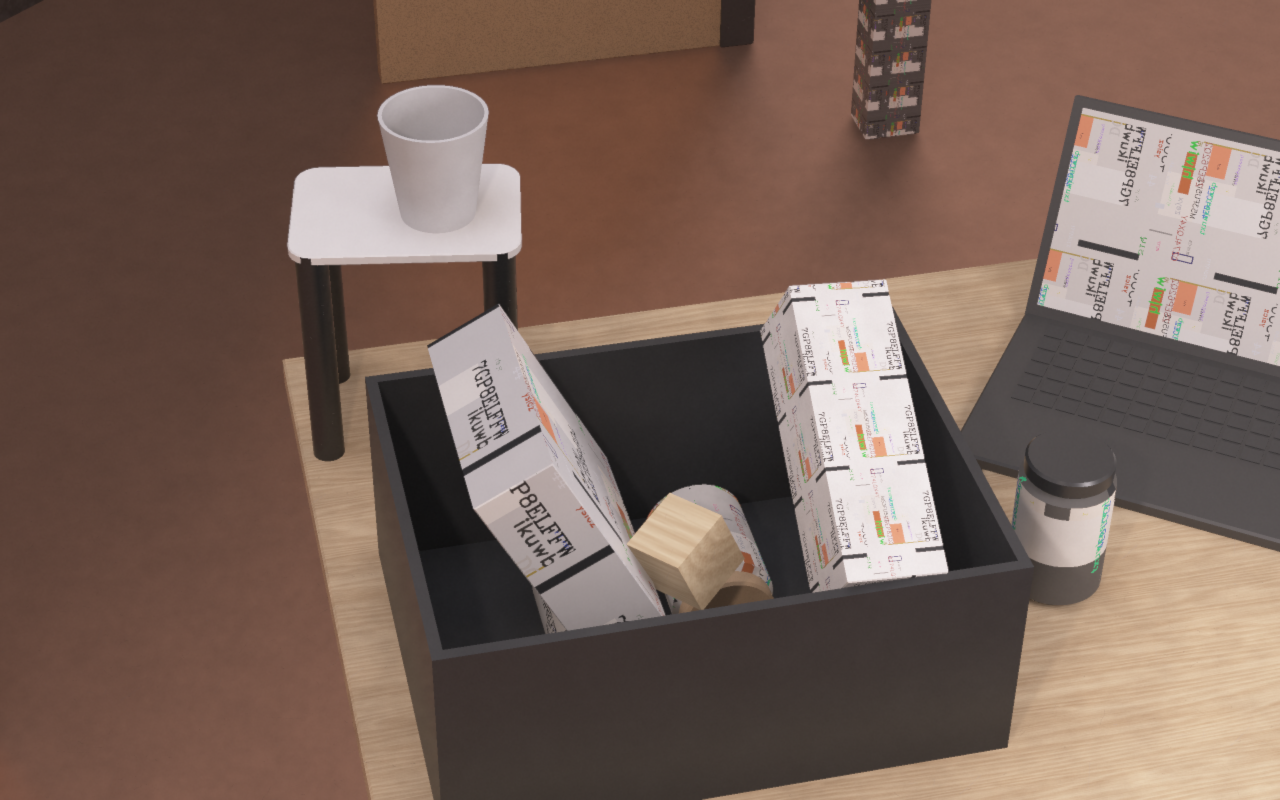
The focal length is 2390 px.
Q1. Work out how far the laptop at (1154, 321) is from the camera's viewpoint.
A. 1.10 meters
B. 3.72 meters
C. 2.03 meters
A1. C

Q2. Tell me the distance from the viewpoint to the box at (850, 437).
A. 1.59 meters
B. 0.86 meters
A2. A

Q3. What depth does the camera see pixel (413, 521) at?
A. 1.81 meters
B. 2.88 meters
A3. A

